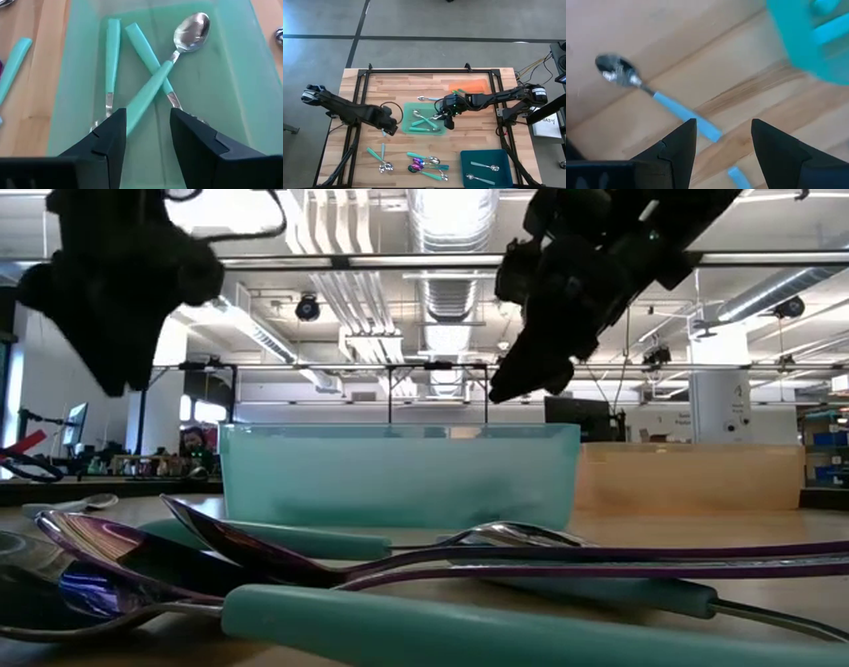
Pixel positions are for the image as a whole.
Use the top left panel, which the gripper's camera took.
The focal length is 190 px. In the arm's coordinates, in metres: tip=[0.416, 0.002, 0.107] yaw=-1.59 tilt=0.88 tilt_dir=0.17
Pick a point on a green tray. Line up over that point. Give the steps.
Green tray: at (240, 93)
Spot straight below the gripper: (166, 150)
Offset right in the image ≈ 0.085 m
Offset up in the image ≈ 0.057 m
Image right, in the arm's axes = (cos(yaw), sin(yaw)) = (cos(-1.59), sin(-1.59)) = (-0.019, -1.000)
Image up, in the arm's axes = (-sin(yaw), cos(yaw)) = (1.000, -0.019)
Move = offset right × image right + offset up × image up = 0.085 × (-0.019, -1.000) + 0.057 × (1.000, -0.019) = (0.055, -0.086) m
Goal = tip + move = (0.416, 0.002) + (0.055, -0.086) = (0.471, -0.084) m
Distance to move = √(0.055² + (-0.086)²) = 0.102 m
Lined up before moving (within 0.02 m)? 0.102 ≥ 0.02, so no
